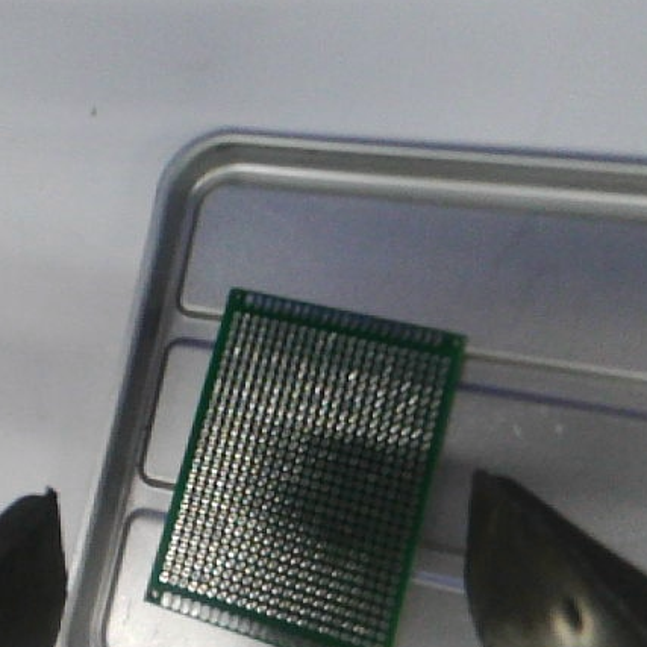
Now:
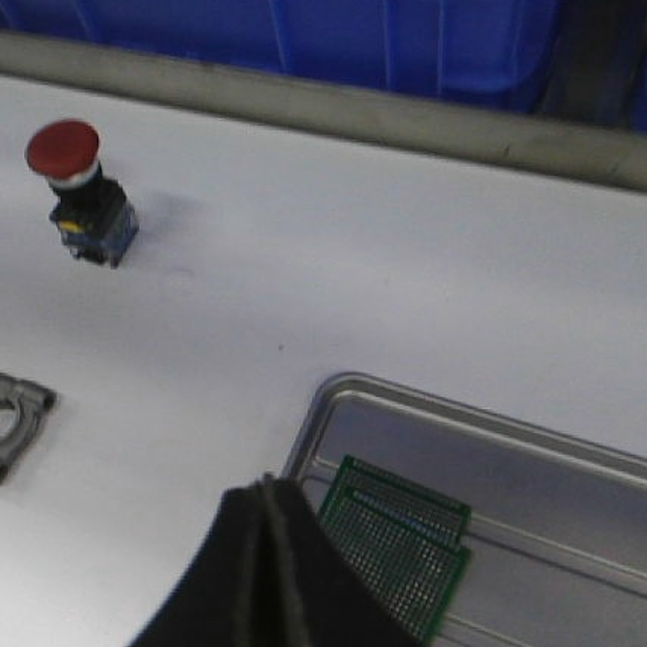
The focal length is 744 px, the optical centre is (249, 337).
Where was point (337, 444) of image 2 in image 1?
[214, 272]
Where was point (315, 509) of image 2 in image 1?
[193, 398]
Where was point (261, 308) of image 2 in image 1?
[49, 44]
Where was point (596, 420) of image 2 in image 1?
out of view
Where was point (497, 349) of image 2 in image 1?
[477, 20]
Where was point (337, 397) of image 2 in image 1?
[202, 184]
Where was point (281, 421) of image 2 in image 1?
[117, 249]
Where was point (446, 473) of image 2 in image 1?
[410, 283]
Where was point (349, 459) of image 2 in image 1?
[238, 296]
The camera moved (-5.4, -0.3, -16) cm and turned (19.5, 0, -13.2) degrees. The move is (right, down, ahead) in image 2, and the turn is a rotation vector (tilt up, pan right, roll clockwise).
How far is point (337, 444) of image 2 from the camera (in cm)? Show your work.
Same point in image 1: (214, 272)
Lens distortion: small
With the camera's turn undone = (214, 272) rotated by (-19.5, 0, 13.2) degrees = (199, 521)
Shift in x = 199 - 337 = -138 px
Pixels from centre = 199 - 249 = -50 px
Depth = (focal length × move right - pixels from centre × move ahead) / shift = (744 × (-5.4) - (-50) × (-16)) / (-138) = (-4017.6 - 800) / (-138) = -4817.6 / (-138) = 34.9 cm
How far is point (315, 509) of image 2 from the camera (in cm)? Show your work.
Same point in image 1: (193, 398)
Lens distortion: small
With the camera's turn undone = (193, 398) rotated by (-19.5, 0, 13.2) degrees = (143, 652)
Shift in x = 143 - 315 = -172 px
Pixels from centre = 143 - 249 = -106 px
Depth = (focal length × move right - pixels from centre × move ahead) / shift = (744 × (-5.4) - (-106) × (-16)) / (-172) = (-4017.6 - 1696) / (-172) = -5713.6 / (-172) = 33.2 cm
